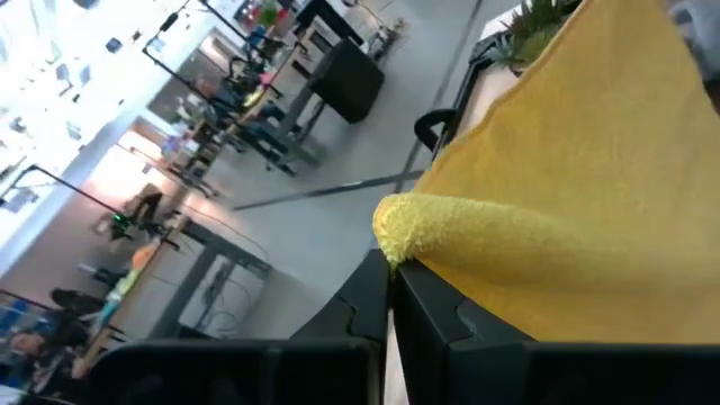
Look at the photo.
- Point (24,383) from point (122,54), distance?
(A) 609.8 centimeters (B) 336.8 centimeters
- (B) 336.8 centimeters
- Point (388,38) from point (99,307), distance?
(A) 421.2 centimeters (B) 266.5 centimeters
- (A) 421.2 centimeters
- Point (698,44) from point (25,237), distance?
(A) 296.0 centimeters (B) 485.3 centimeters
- (B) 485.3 centimeters
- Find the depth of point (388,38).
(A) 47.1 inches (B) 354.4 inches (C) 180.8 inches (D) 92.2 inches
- (C) 180.8 inches
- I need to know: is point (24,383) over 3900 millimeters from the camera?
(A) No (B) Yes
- (A) No
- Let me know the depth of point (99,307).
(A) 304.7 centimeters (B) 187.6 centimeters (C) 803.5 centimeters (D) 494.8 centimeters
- (A) 304.7 centimeters
